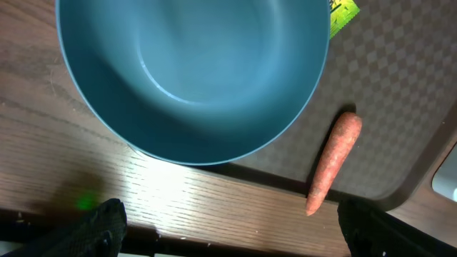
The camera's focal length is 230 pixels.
Q1. With col = int(2 * x / width), which index would the yellow-green snack packet located at (x=346, y=11) get, column 1 or column 0?
A1. column 1

Q2. Sliding a ruler held flat across the picture from its top edge downward, which of the carrot located at (x=346, y=129) or the yellow-green snack packet located at (x=346, y=11) does the ruler reach first?
A2. the yellow-green snack packet

Q3. Using screen coordinates where y increases downward, is the dy needed to move a cursor from the yellow-green snack packet located at (x=346, y=11) to the carrot located at (x=346, y=129) negative or positive?
A3. positive

